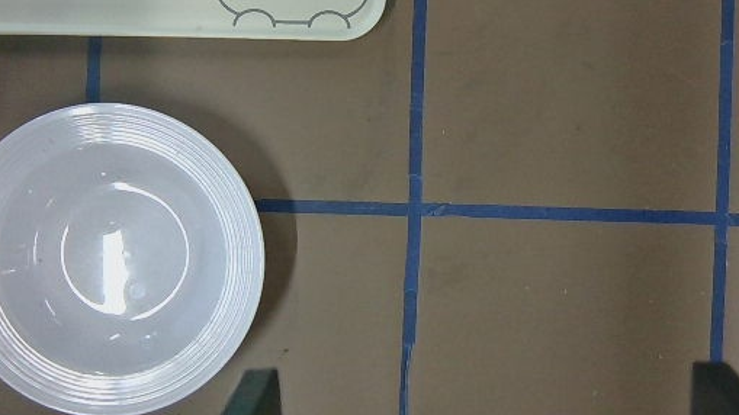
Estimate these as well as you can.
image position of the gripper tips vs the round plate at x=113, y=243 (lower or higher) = lower
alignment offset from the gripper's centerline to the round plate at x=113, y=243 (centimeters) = left by 25.1, then down by 5.3
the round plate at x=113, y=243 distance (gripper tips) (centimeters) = 42.7
